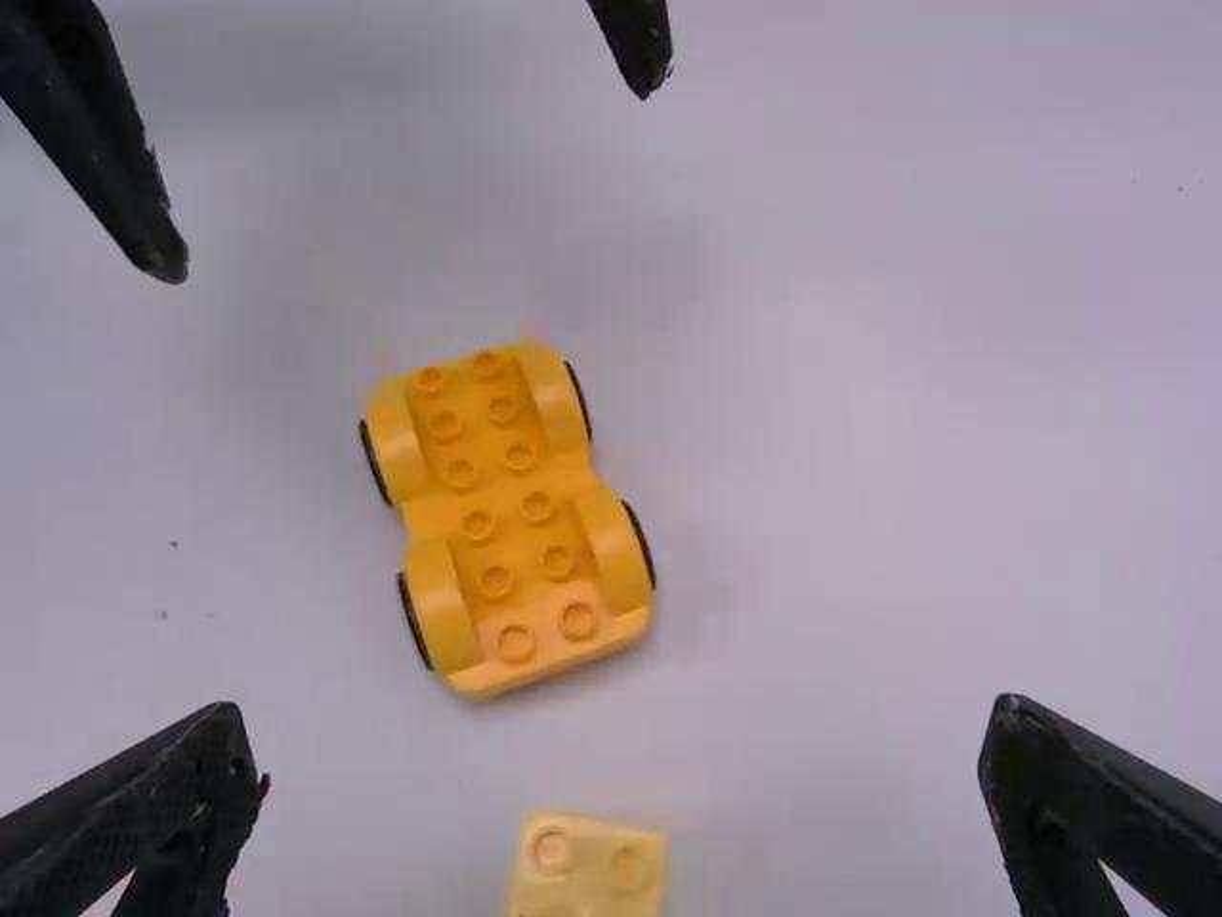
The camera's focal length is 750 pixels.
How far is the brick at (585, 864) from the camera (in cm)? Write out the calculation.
Real size ≈ 3.2 cm
Edge pixels: (514, 864), (669, 864)
Apparent size = 669 - 514 = 155 px
Depth = focal length · real size / apparent size = 750 · 3.2 / 155 = 15.5 cm
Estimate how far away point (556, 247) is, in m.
0.268
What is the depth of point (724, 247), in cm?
26.9
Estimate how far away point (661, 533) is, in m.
0.215
